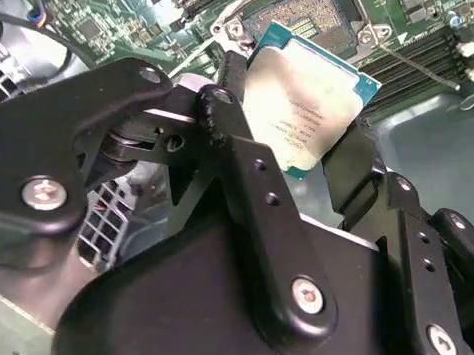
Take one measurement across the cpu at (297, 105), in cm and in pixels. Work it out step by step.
Actual size: about 4.2 cm
Endpoints: (246, 74), (343, 133)
Size in the image = sqrt((343 - 246)^2 + (133 - 74)^2) = 114 px
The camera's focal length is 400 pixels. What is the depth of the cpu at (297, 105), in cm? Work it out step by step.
Depth = focal length * actual size / size in the image = 400 * 4.2 / 114 = 14.7 cm
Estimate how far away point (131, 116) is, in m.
0.098
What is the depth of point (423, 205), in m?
0.225
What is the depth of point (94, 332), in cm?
5.1
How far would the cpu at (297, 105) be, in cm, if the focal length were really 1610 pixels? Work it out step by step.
Depth = focal length * actual size / size in the image = 1610 * 4.2 / 114 = 59.3 cm
